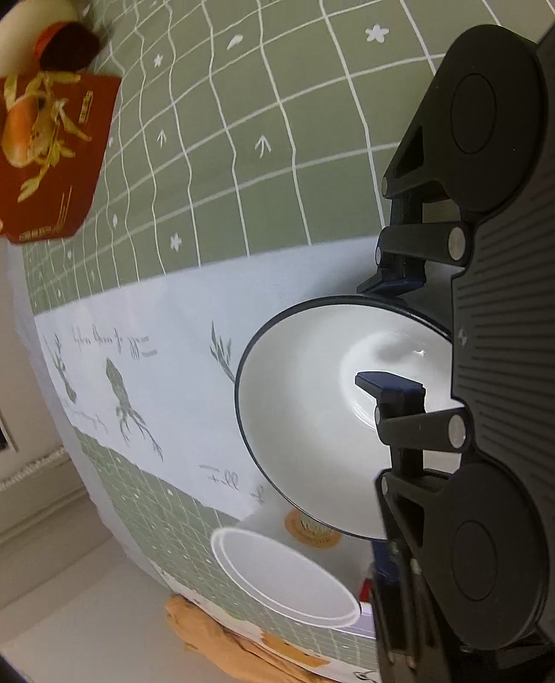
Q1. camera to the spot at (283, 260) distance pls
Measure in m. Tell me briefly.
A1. Roughly 0.205 metres.

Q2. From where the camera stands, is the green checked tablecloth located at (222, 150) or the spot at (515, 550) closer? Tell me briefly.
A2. Closer: the spot at (515, 550)

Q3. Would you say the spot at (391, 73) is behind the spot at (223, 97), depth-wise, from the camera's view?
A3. no

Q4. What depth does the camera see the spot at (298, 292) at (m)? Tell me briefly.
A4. Maybe 0.206 metres.

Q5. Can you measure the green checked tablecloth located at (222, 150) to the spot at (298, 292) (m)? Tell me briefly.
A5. roughly 0.121 metres

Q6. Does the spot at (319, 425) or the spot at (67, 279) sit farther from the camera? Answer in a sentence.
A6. The farther one is the spot at (67, 279).

